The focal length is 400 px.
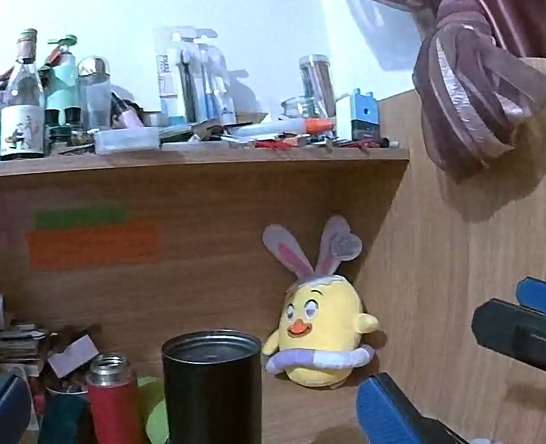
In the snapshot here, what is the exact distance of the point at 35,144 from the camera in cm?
37.1

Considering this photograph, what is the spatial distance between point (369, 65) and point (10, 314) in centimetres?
74.9

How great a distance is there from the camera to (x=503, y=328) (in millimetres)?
128

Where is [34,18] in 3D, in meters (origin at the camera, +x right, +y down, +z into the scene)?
(-0.385, -0.370, 0.526)

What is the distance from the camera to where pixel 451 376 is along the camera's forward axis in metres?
0.47

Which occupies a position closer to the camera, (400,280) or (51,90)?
(51,90)

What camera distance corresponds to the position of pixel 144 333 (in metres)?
0.61

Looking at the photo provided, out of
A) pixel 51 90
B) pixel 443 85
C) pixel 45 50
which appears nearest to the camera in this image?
pixel 443 85

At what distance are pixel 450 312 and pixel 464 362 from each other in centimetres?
7.0

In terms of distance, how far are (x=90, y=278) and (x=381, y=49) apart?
24.83 inches

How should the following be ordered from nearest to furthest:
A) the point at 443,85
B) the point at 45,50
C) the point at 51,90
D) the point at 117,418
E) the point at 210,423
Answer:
1. the point at 210,423
2. the point at 443,85
3. the point at 117,418
4. the point at 51,90
5. the point at 45,50

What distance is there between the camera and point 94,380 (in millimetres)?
382

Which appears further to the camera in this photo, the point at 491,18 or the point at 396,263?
the point at 396,263

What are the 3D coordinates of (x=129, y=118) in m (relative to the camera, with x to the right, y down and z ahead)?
(-0.189, -0.145, 0.498)

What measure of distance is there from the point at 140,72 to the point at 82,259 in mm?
330

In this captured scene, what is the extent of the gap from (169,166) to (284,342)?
34.9 centimetres

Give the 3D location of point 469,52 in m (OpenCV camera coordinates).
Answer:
(0.199, -0.167, 0.328)

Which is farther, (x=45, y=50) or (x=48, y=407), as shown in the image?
(x=45, y=50)

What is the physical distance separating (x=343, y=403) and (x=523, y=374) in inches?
11.24

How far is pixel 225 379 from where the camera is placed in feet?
0.69

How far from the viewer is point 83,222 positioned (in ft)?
1.85

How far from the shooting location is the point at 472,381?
0.44m

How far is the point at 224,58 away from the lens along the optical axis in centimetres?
62.0
